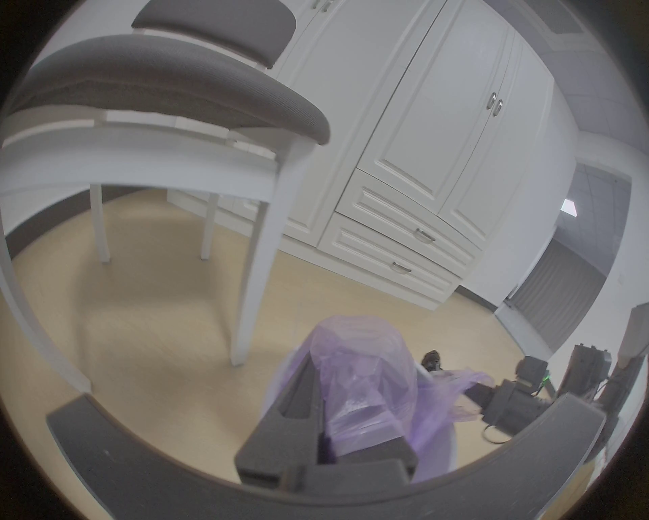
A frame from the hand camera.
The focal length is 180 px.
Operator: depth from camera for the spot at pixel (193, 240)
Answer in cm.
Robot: approx. 56.7 cm
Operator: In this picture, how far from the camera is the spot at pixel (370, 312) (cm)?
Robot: approx. 69.1 cm
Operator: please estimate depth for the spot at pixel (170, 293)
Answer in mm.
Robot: approx. 366 mm
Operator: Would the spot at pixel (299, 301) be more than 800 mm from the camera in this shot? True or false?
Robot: false
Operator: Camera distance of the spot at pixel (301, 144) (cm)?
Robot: approx. 13.7 cm
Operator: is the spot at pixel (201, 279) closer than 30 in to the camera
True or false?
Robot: true
